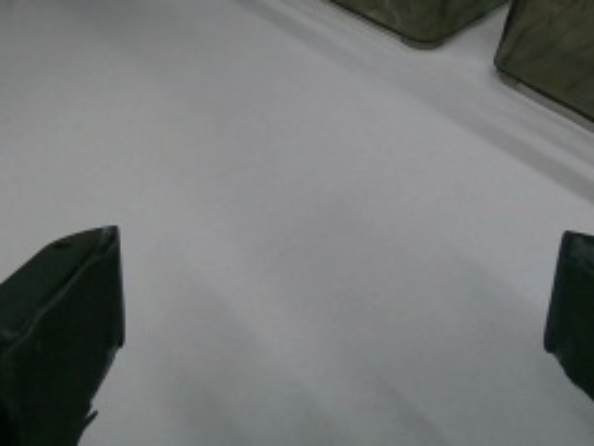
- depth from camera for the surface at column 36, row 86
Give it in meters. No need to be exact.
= 0.22
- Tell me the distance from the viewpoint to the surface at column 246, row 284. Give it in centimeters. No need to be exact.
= 15
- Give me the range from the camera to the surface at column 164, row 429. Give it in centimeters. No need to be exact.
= 13
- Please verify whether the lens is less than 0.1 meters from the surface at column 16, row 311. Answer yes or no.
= Yes
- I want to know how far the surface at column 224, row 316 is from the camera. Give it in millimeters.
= 147
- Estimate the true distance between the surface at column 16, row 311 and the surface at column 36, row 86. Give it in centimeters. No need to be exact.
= 18
